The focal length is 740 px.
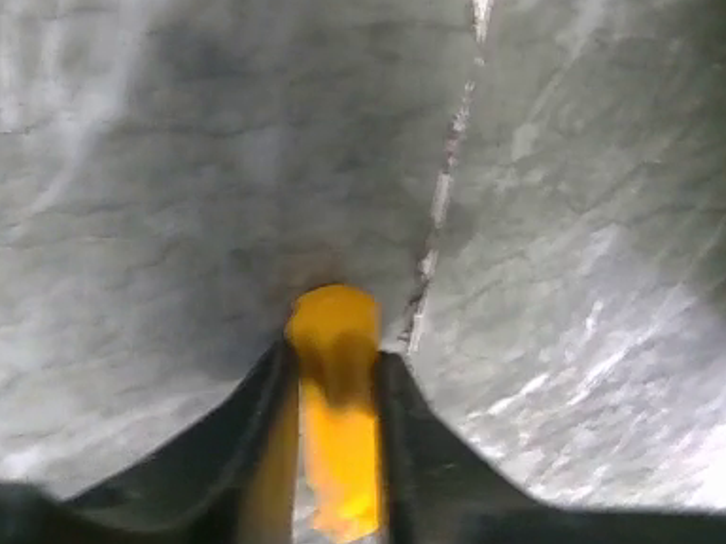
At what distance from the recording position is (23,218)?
0.113 metres

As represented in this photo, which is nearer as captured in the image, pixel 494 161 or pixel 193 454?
pixel 193 454

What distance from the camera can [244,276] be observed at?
136 mm

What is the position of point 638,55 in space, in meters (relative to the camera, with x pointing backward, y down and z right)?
(-0.145, -0.043, 0.054)

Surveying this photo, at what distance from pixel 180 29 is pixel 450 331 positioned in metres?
0.091

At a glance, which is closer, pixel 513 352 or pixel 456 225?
pixel 456 225

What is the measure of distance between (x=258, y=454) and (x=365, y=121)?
0.063 meters

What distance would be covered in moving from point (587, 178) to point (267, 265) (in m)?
0.072

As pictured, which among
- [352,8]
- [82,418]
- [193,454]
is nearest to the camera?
[193,454]

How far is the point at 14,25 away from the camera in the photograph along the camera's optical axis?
9.8 cm

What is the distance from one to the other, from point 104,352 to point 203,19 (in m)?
0.062

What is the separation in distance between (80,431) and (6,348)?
25 millimetres

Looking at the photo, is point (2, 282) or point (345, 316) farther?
point (345, 316)

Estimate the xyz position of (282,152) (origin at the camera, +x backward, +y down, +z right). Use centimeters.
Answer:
(-12.5, -2.0, -1.3)

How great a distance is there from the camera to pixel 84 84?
10.6 centimetres

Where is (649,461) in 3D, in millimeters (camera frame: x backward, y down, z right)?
(-248, 64, 97)

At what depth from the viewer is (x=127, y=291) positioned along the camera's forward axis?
0.128m

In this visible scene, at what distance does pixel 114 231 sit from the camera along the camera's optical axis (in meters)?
0.120

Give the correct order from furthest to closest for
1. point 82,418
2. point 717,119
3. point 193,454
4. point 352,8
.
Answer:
point 717,119 → point 82,418 → point 352,8 → point 193,454

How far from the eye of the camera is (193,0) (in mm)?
105

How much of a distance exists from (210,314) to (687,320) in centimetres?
13.9

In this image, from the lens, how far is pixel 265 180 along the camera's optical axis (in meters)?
0.127

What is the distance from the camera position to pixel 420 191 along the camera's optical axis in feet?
0.465
